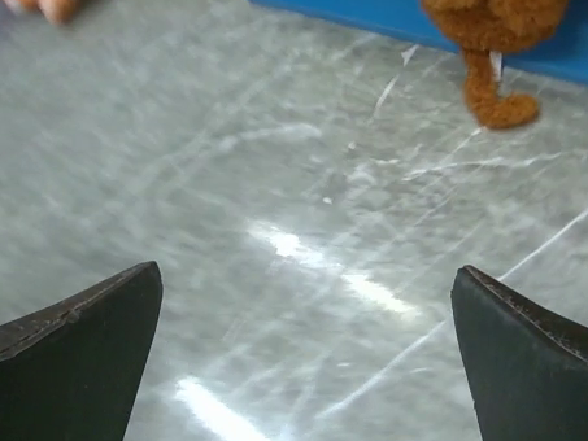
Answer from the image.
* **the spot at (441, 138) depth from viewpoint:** 43cm
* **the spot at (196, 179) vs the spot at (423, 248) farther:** the spot at (196, 179)
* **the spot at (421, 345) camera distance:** 37cm
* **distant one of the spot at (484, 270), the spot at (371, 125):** the spot at (371, 125)
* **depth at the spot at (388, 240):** 41cm
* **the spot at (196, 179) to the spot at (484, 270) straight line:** 27cm
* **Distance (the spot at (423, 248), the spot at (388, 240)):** 3cm
